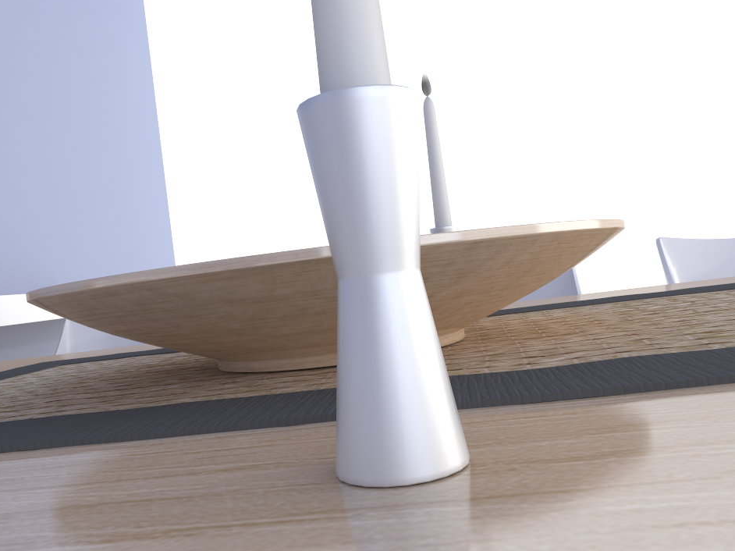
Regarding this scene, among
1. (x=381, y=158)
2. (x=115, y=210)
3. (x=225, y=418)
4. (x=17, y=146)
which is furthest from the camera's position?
(x=115, y=210)

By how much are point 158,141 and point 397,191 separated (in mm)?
3318

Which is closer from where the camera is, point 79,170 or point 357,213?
point 357,213

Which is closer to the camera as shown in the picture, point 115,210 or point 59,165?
point 59,165

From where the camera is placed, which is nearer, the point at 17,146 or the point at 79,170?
the point at 17,146

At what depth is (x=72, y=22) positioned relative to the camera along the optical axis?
267 cm

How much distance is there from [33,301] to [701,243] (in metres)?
1.18

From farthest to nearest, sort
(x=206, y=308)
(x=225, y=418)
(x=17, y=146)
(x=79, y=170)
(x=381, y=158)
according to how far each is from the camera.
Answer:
(x=79, y=170)
(x=17, y=146)
(x=206, y=308)
(x=225, y=418)
(x=381, y=158)

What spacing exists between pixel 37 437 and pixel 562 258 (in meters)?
0.34

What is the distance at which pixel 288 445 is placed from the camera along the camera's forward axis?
11.2 inches

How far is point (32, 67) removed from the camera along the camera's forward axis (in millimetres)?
2373

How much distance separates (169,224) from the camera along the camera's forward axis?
3327 millimetres

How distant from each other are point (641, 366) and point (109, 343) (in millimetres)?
1302

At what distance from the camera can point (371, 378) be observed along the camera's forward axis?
0.22m

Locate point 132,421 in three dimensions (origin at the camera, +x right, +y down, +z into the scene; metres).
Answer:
(-0.13, 0.08, 0.37)

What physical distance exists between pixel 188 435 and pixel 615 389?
0.20 metres

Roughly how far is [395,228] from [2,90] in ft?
7.79

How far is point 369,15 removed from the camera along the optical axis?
0.22 m

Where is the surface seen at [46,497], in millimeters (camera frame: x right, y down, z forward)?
(-116, 80, 250)

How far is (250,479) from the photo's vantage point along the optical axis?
9.4 inches

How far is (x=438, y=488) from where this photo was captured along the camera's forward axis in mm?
205

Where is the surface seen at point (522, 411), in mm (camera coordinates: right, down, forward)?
(66, 58, 294)

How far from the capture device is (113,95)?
9.60 ft
